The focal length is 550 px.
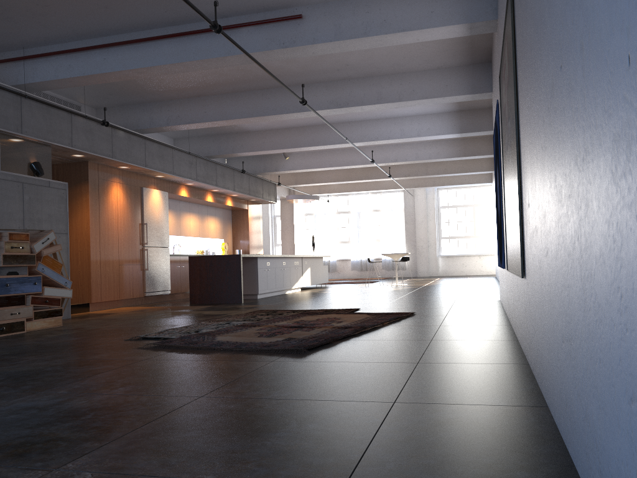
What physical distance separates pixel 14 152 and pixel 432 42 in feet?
20.6

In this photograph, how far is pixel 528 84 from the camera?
9.96 ft

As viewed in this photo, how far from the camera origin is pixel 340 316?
7.16 m

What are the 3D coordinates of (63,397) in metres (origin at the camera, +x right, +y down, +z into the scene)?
(-1.63, 0.86, 3.22)

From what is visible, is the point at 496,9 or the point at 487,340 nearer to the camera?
the point at 487,340

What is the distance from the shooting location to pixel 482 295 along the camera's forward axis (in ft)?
35.1

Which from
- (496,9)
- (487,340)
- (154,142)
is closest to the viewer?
(487,340)

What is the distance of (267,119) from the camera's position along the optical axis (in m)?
10.4

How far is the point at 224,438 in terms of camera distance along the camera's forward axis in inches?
92.5

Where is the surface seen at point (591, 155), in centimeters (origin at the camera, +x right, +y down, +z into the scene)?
(65, -25, 143)

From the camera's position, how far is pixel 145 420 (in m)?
2.67

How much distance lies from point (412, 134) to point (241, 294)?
5187 mm

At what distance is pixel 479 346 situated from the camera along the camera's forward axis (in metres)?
4.56

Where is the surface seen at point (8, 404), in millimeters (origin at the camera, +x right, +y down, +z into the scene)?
(-1868, 861, 3086)

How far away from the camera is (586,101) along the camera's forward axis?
1.47 meters

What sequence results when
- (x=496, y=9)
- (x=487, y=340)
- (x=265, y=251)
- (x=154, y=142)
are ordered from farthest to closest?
(x=265, y=251) → (x=154, y=142) → (x=496, y=9) → (x=487, y=340)

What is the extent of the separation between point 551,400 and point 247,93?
29.3 ft

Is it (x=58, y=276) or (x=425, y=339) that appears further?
(x=58, y=276)

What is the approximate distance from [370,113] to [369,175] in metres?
6.45

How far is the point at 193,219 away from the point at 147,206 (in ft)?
9.89

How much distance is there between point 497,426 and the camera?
7.82 ft

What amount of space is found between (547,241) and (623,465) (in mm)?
1350

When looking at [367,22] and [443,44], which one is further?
[443,44]
